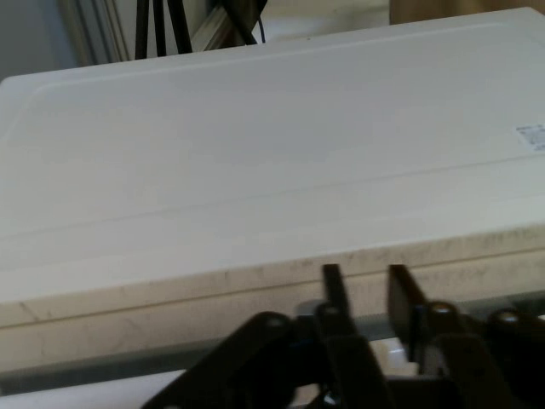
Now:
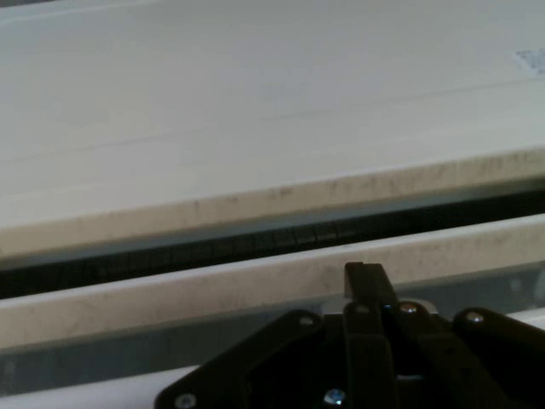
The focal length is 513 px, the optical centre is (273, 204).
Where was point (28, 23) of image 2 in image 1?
[67, 88]
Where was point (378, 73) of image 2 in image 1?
[390, 146]
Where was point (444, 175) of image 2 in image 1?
[451, 249]
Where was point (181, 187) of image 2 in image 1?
[214, 258]
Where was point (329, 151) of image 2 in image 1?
[346, 224]
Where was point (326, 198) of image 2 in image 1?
[344, 268]
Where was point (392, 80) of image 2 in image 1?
[403, 154]
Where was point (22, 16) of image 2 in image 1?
[61, 80]
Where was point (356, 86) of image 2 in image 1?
[369, 159]
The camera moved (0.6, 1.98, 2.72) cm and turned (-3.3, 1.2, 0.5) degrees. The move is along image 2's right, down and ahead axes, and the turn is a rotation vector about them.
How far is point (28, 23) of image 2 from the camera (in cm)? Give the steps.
In image 1: (67, 88)
Lens distortion: small
Without the rotation = (67, 88) rotated by (3.3, -1.2, -0.5) degrees = (50, 57)
Disparity in y = 57 - 23 = 34 px
Pixels from centre = 57 - 204 = -147 px
Depth = (focal length * move down - pixels from centre * move ahead) / disparity = (513 * 1.98 - (-147) * 2.72) / 34 = (1015.74 - (-399.84)) / 34 = 1415.58 / 34 = 41.6 cm
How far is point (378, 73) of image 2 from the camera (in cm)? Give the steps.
In image 1: (390, 146)
Lens distortion: small
Without the rotation = (390, 146) rotated by (3.3, -1.2, -0.5) degrees = (379, 115)
Disparity in y = 115 - 73 = 42 px
Pixels from centre = 115 - 204 = -89 px
Depth = (focal length * move down - pixels from centre * move ahead) / disparity = (513 * 1.98 - (-89) * 2.72) / 42 = (1015.74 - (-242.08)) / 42 = 1257.82 / 42 = 29.9 cm
